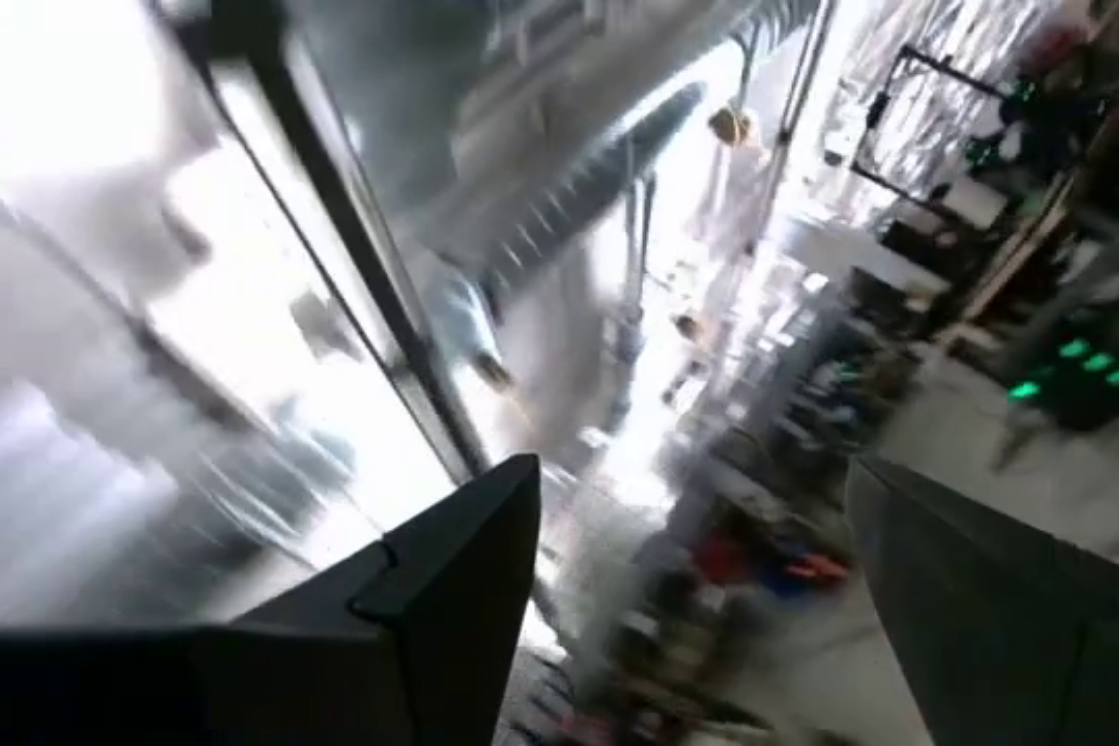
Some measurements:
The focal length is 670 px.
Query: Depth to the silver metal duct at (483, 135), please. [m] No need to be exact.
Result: 2.86
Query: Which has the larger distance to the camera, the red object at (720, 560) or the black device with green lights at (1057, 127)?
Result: red object
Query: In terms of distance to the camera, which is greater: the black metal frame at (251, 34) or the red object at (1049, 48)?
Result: red object
